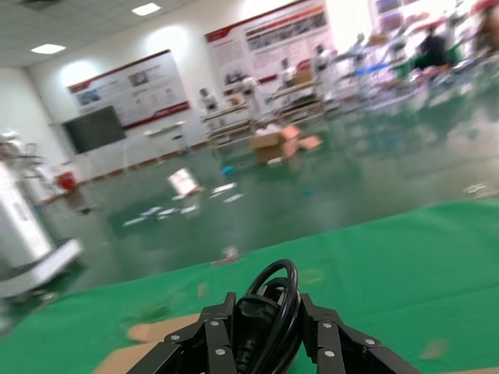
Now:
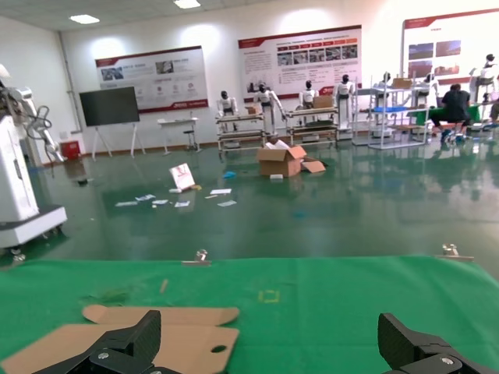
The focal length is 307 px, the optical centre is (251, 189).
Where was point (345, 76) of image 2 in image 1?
[319, 46]
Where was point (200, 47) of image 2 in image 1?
[169, 51]
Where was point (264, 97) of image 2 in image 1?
[243, 86]
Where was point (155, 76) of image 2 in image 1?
[131, 90]
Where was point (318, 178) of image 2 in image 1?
[315, 152]
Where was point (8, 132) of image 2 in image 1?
[2, 177]
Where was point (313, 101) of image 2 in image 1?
[293, 78]
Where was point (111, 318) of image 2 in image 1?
[158, 333]
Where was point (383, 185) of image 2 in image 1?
[382, 146]
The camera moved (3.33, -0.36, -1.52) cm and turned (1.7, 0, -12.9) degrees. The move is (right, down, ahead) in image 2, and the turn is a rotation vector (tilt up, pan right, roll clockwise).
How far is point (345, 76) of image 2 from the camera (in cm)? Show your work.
In image 1: (319, 46)
Lens distortion: small
Corrected for the turn = (319, 46) rotated by (-1.7, 0, 12.9) degrees = (347, 75)
Disparity in x = 347 - 345 = 2 px, too small to triangulate
Depth: about 664.6 cm
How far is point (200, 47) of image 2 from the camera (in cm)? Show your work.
In image 1: (169, 51)
Lens distortion: small
Corrected for the turn = (169, 51) rotated by (-1.7, 0, 12.9) degrees = (202, 47)
Disparity in x = 202 - 200 = 2 px, too small to triangulate
Depth: about 695.3 cm
